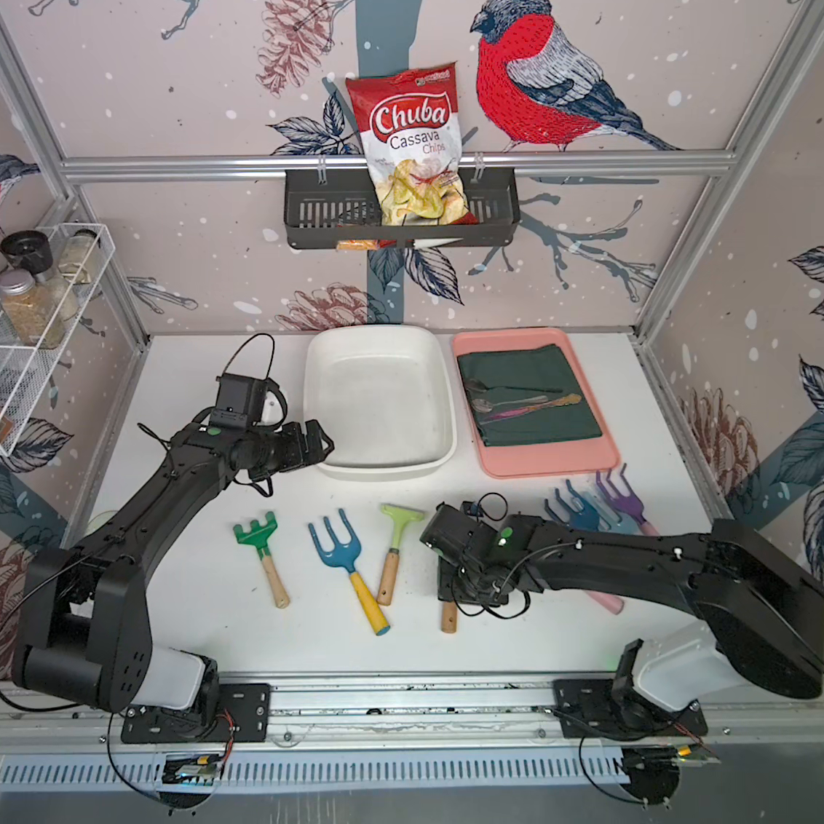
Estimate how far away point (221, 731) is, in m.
0.729
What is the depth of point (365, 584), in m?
0.861
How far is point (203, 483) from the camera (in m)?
0.575
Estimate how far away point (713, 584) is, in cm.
44.4
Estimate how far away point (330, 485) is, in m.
0.974
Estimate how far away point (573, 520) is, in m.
0.934
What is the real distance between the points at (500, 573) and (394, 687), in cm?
31.0
